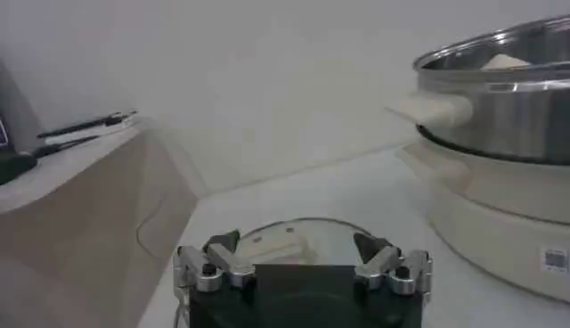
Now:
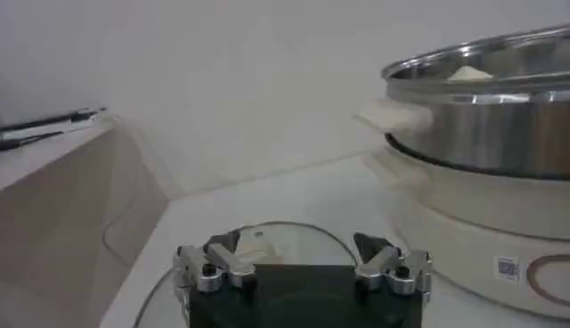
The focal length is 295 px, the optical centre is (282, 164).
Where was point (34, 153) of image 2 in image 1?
[76, 157]
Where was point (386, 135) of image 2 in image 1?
[418, 127]
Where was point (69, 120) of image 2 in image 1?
[103, 124]
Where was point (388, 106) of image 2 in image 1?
[422, 97]
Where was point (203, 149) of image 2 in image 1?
[229, 148]
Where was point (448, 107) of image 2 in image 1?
[486, 96]
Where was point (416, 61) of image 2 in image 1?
[447, 51]
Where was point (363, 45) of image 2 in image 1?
[387, 37]
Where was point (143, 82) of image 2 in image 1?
[171, 85]
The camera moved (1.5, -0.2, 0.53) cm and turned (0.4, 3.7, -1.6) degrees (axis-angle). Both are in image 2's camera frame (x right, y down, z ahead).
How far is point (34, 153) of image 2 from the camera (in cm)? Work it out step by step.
Same point in image 1: (76, 157)
Lens distortion: small
Corrected for the turn = (76, 157) rotated by (-0.4, -3.7, 1.6) degrees = (47, 152)
Shift in x = 47 - 34 = 13 px
Pixels from centre = 47 - 282 = -235 px
Depth = (focal length · move right - pixels from centre · move ahead) / shift = (295 · 1.5 - (-235) · 0.53) / 13 = (442.5 - (-124.55)) / 13 = 567.05 / 13 = 43.6 cm
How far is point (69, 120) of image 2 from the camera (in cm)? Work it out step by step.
Same point in image 1: (103, 124)
Lens distortion: small
Corrected for the turn = (103, 124) rotated by (-0.4, -3.7, 1.6) degrees = (77, 119)
Shift in x = 77 - 69 = 8 px, too small to triangulate
Estimated depth ≈ 53.5 cm
